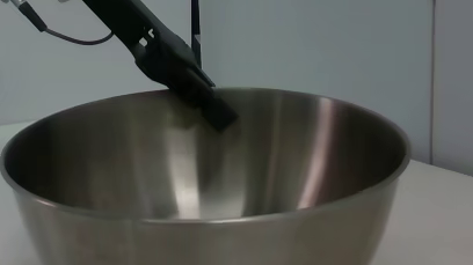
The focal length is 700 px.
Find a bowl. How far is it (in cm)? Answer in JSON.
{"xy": [177, 229], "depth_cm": 29.8}
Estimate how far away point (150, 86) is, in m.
1.00
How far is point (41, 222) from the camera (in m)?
0.34
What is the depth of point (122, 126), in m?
0.50
